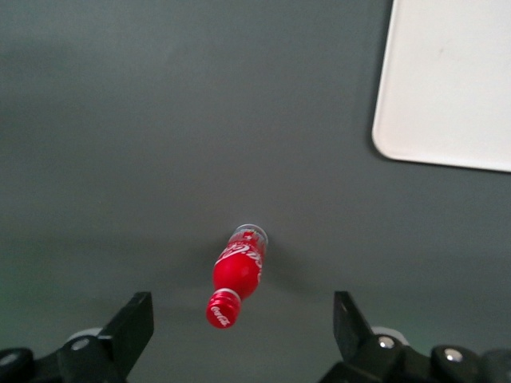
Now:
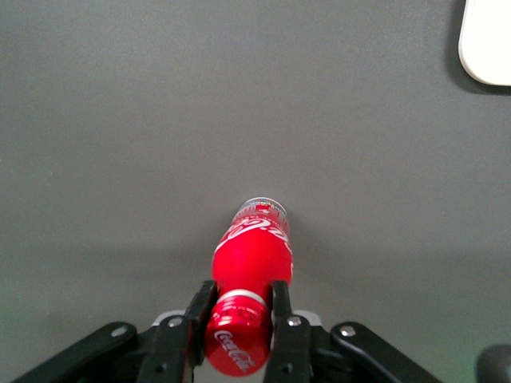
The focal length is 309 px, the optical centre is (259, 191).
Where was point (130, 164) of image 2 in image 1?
[156, 201]
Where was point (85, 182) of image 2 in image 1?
[125, 212]
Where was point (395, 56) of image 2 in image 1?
[335, 137]
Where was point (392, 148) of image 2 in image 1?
[333, 197]
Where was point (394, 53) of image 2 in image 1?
[334, 136]
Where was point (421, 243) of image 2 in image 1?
[353, 260]
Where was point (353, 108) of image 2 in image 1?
[307, 170]
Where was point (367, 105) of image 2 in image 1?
[316, 168]
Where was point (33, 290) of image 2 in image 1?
[86, 284]
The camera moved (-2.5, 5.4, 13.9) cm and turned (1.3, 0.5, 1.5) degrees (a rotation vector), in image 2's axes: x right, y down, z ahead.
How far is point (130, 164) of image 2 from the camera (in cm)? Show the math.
In image 1: (156, 201)
Lens distortion: small
Without the rotation = (156, 201) rotated by (-1.3, -0.5, -1.5) degrees = (153, 211)
Parallax in y = 211 - 164 = 47 px
Pixels from centre = 211 - 191 = 20 px
Depth = (focal length × move down - pixels from centre × move ahead) / parallax = (309 × 5.4 - 20 × 13.9) / 47 = (1668.6 - 278) / 47 = 1390.6 / 47 = 29.6 cm
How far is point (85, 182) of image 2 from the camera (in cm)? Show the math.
In image 1: (125, 212)
Lens distortion: small
Without the rotation = (125, 212) rotated by (-1.3, -0.5, -1.5) degrees = (122, 223)
Parallax in y = 223 - 182 = 41 px
Pixels from centre = 223 - 191 = 32 px
Depth = (focal length × move down - pixels from centre × move ahead) / parallax = (309 × 5.4 - 32 × 13.9) / 41 = (1668.6 - 444.8) / 41 = 1223.8 / 41 = 29.8 cm
